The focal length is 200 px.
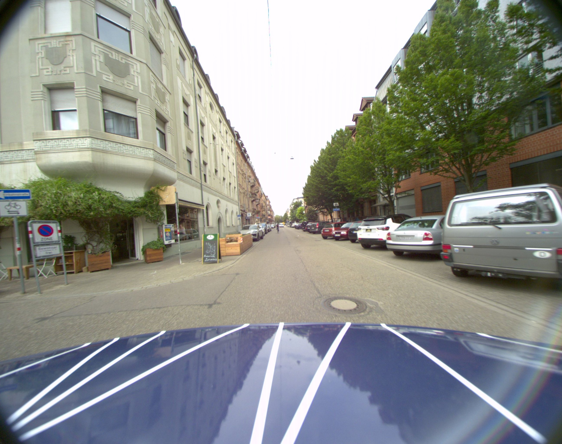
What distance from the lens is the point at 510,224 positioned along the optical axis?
158 inches

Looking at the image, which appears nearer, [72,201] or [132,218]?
[72,201]

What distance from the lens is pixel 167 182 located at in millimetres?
10065

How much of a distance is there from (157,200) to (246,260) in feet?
16.7

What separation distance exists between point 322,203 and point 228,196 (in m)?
16.3

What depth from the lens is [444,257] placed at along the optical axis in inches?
172

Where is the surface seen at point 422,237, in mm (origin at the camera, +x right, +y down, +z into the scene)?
(4408, 417, 6217)

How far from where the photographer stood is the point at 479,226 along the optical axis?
172 inches

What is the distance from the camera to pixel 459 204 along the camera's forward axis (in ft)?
14.2

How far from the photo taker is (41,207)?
6.59 metres

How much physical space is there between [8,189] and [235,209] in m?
20.8

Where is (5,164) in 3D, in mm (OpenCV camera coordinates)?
(-11242, -2430, 8013)

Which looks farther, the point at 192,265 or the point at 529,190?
the point at 529,190

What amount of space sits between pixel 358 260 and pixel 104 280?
9574mm

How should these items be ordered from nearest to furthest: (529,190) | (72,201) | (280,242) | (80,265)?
(72,201) → (80,265) → (529,190) → (280,242)

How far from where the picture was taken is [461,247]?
413 cm

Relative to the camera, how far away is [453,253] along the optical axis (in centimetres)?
414

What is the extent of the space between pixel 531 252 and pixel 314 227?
2176 centimetres

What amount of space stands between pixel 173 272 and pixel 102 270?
291cm

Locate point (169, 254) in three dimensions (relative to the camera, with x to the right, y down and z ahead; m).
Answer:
(-6.17, 1.66, 10.82)

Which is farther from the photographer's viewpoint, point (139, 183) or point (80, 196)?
point (139, 183)

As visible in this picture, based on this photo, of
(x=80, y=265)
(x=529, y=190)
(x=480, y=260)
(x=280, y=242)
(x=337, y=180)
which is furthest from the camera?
(x=337, y=180)

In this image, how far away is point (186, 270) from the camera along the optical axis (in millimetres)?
7830
